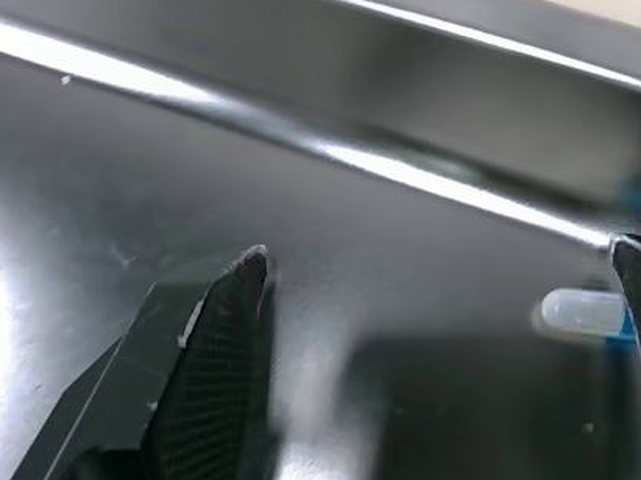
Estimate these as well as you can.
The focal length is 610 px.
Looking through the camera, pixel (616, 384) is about 10 centimetres away.
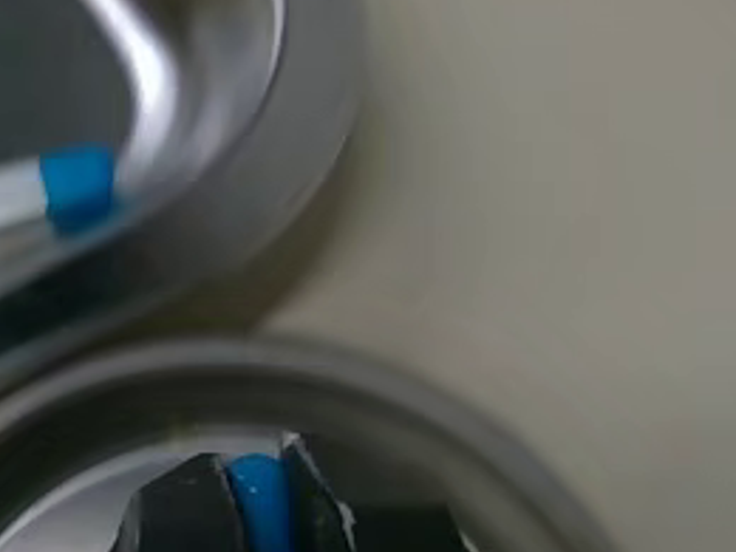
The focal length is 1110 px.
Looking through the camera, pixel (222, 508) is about 8 centimetres away.
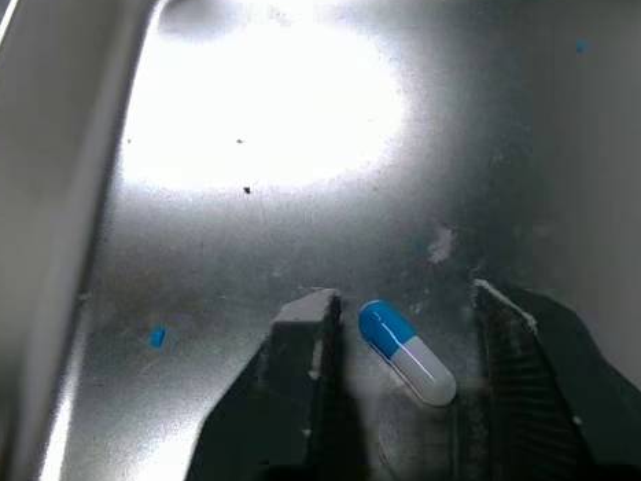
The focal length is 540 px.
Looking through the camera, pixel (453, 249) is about 11 centimetres away.
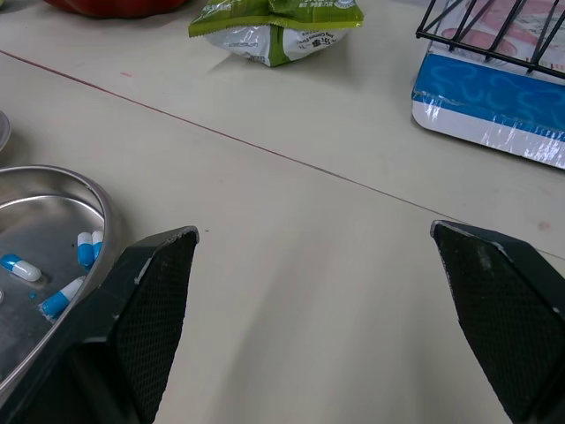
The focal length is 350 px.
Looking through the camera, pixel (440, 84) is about 27 centimetres away.
